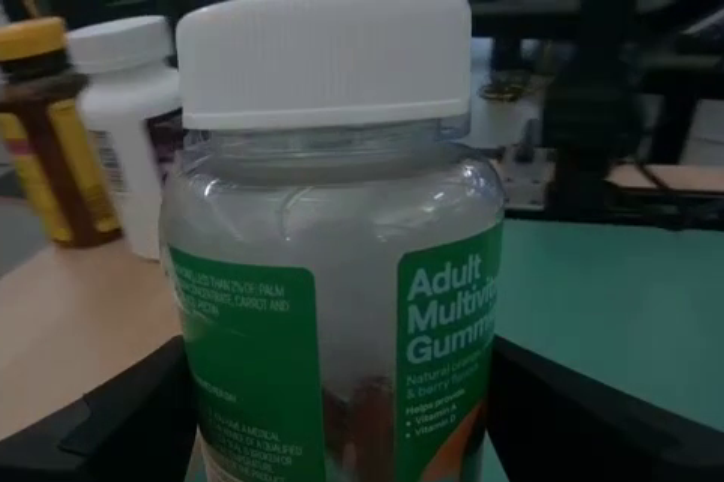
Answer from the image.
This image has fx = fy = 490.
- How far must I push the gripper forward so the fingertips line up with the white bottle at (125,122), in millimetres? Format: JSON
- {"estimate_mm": 170}
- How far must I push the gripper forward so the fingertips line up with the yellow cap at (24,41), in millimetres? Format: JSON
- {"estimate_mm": 200}
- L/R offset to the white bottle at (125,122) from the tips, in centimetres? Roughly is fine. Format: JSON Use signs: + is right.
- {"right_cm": -10}
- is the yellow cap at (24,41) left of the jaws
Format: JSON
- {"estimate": true}
